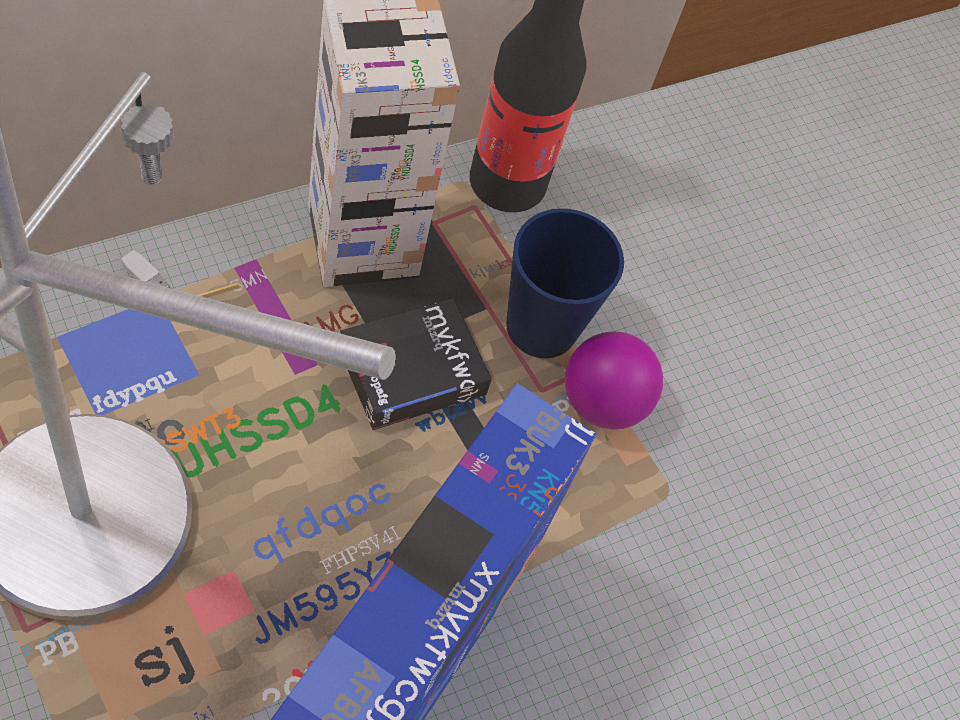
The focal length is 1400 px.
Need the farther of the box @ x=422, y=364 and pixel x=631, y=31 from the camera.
pixel x=631, y=31

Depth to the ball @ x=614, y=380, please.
91.5 centimetres

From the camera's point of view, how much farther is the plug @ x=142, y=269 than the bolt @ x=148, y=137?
30.8 centimetres

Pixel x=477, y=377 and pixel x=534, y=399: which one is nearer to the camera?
pixel x=534, y=399

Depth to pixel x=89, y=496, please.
87.3 centimetres

